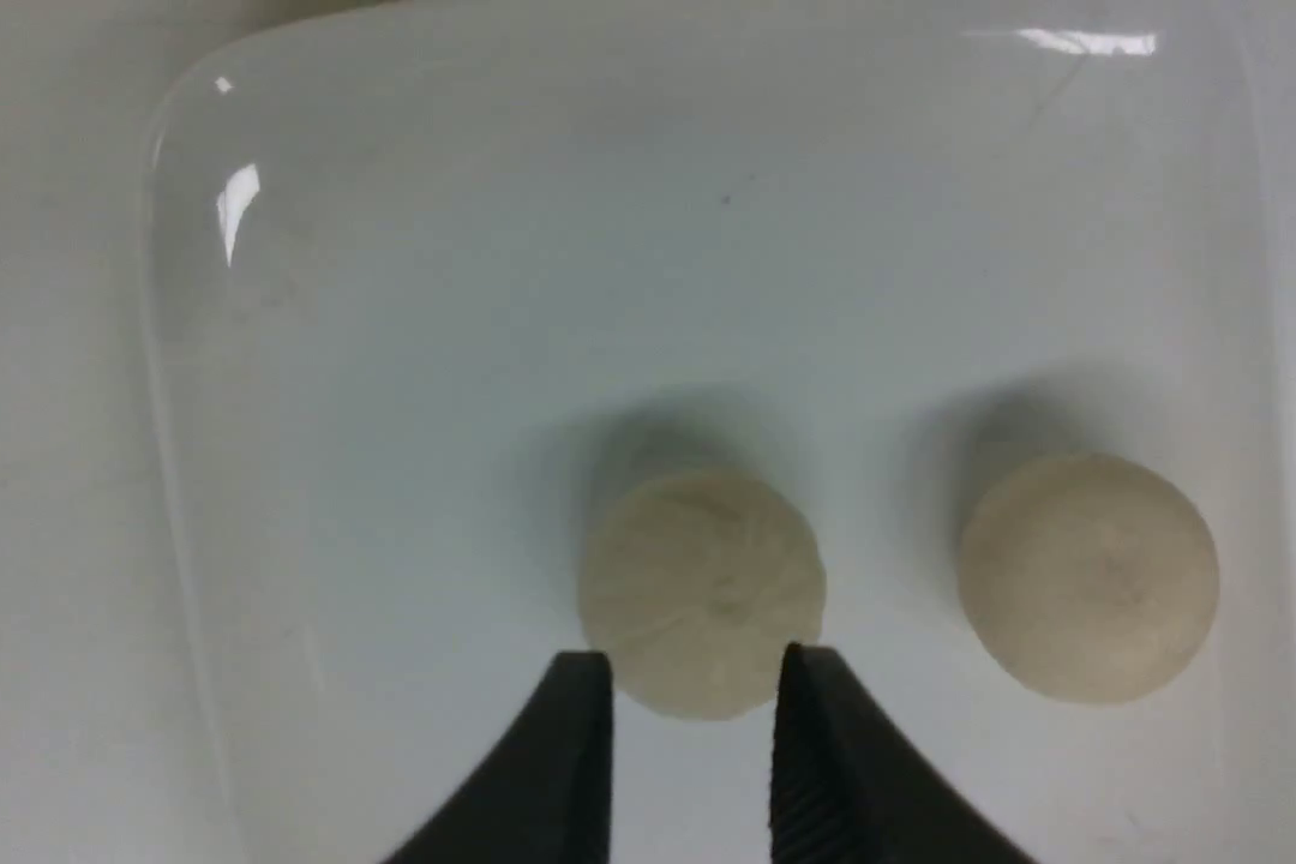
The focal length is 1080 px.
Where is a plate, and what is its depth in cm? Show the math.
Position in the image: (417, 361)
Endpoints: (163, 432), (1278, 432)
Size in pixels = 1278 - 163 = 1115 px
True size ≈ 26.1 cm
Distance from the camera = focal length * true size / size in pixels = 1080 * 26.1 / 1115 = 25.3 cm
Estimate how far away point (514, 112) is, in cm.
24.0
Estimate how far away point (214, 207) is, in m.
0.240
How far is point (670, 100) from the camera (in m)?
0.243
